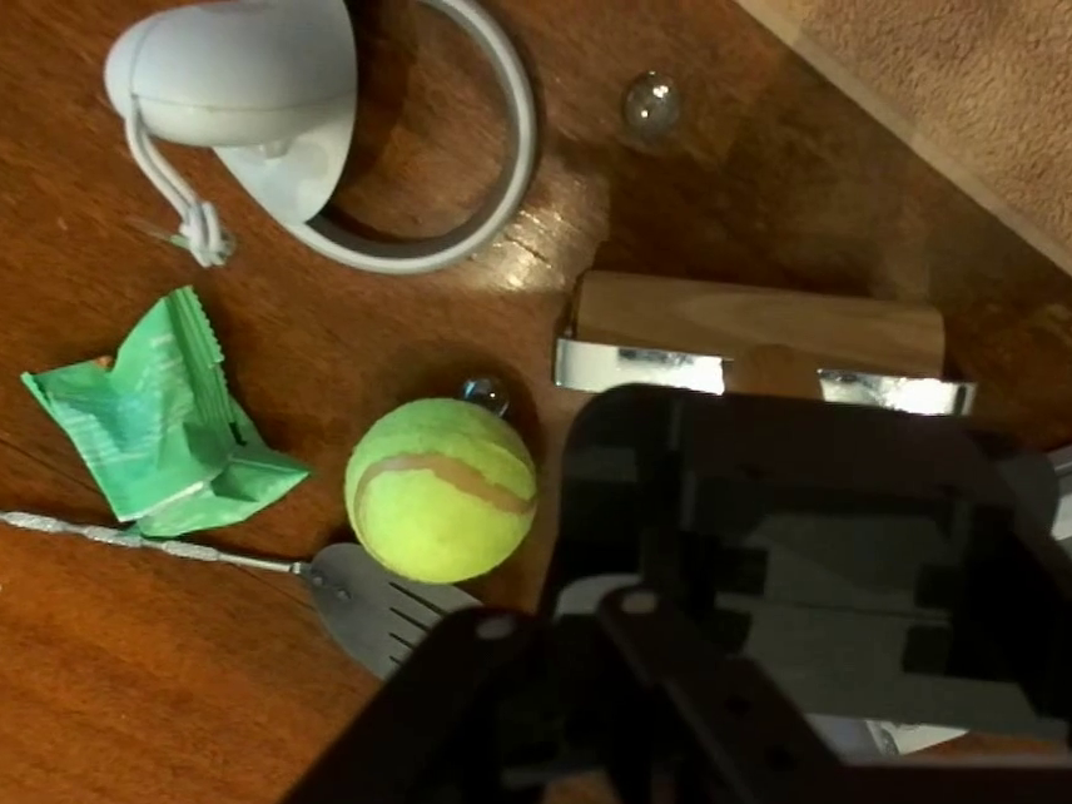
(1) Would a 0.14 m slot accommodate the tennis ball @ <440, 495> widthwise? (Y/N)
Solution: Y.
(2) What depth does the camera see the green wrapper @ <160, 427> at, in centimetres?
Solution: Around 29.2 cm.
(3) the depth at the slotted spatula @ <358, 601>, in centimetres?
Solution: About 35.1 cm from the camera.
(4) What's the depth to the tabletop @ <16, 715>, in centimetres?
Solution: The depth is 37.0 cm.
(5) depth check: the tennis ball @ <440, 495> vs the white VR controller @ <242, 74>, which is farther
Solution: The more distant is the tennis ball.
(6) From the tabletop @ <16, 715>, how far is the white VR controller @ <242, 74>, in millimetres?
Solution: 303 mm or so.
